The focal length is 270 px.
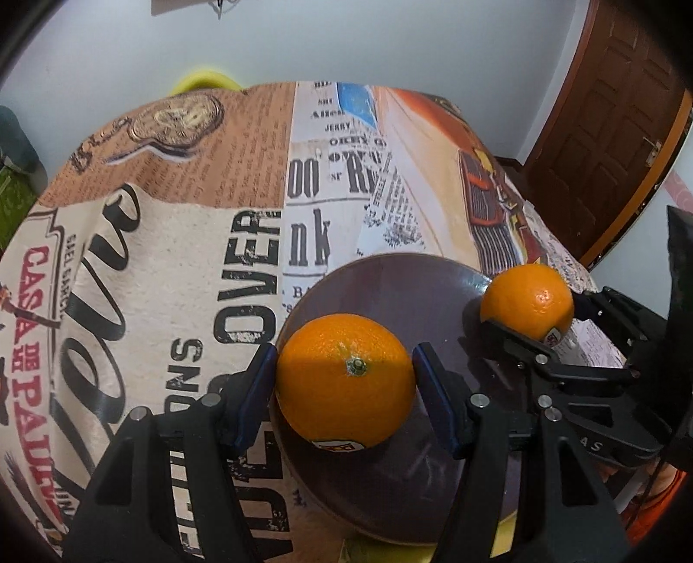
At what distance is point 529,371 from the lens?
10.5 cm

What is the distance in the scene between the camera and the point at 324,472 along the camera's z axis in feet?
0.336

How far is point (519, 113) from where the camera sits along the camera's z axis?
50.45 inches

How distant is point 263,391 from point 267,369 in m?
0.010

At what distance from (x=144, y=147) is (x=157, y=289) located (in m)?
0.168

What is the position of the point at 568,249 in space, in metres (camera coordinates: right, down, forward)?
(1.425, -0.190, 1.262)

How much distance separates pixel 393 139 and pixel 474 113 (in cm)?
145.2

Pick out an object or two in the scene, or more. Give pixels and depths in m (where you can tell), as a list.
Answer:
- wooden door (615,129)
- dark brown plate (390,485): 0.104 m
- tablecloth (173,260): 0.172 m

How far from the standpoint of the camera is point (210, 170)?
223 mm

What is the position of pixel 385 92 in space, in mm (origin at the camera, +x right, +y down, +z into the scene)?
(57, -282, 328)

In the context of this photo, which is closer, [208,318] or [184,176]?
[208,318]

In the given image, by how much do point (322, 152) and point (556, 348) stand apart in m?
0.303

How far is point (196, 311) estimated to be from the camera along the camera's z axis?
15.7cm

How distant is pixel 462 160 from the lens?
0.276 metres

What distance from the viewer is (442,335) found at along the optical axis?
17.2 centimetres

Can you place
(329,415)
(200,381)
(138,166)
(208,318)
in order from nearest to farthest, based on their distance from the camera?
(329,415)
(200,381)
(208,318)
(138,166)

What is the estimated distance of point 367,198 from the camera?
238 mm

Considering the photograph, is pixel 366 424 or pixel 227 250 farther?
pixel 227 250
